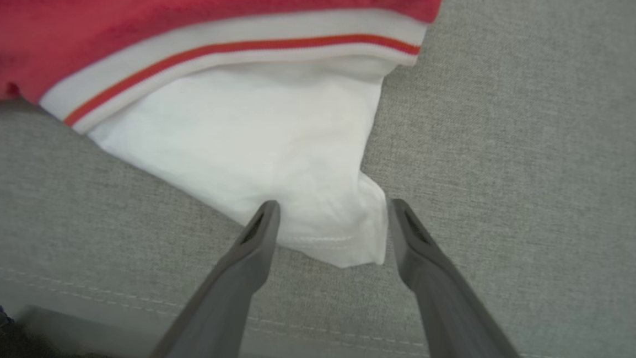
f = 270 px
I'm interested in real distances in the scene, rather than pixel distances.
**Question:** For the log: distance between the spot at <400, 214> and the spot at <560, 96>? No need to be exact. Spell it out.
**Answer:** Five inches

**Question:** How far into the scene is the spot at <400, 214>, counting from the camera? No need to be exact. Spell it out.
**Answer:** Four inches

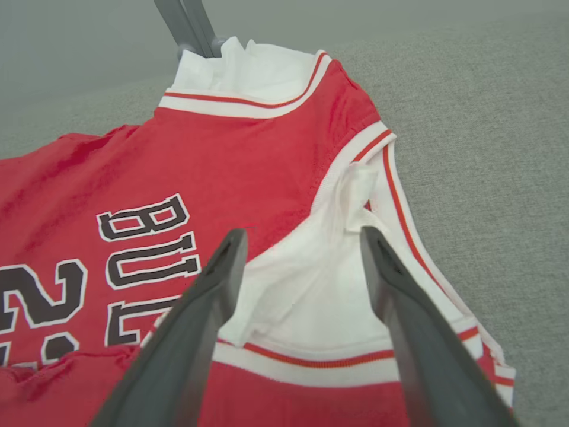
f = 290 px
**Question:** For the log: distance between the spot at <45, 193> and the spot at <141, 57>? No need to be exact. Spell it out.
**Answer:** Eighteen inches

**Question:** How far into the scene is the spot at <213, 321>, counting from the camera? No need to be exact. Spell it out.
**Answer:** Three inches

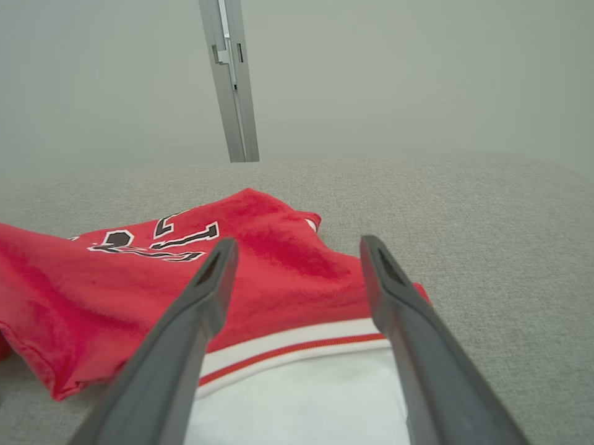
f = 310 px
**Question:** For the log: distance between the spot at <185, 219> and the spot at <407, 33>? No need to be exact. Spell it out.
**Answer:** Twenty-four inches

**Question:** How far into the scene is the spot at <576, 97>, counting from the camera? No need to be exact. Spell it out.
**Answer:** Twenty-six inches

